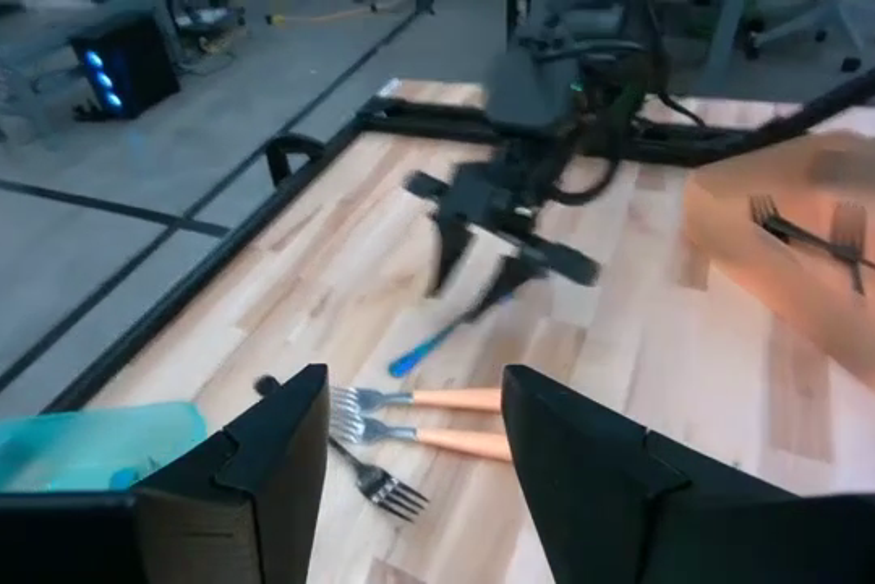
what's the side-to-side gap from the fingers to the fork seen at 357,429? Left: 2.0 cm.
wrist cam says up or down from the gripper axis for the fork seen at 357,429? Down.
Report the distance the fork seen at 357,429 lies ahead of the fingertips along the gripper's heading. Approx. 27.9 cm.
